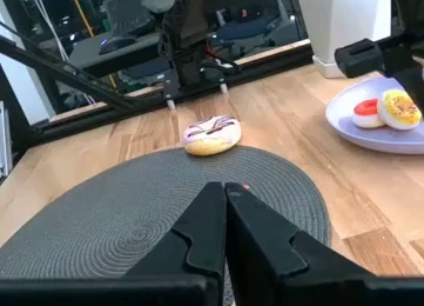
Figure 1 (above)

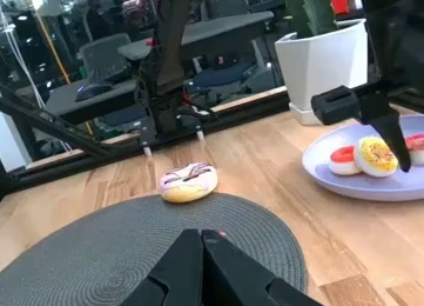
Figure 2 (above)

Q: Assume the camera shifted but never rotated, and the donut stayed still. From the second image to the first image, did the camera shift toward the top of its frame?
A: No
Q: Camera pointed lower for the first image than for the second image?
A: Yes
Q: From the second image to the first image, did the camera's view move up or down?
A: Down
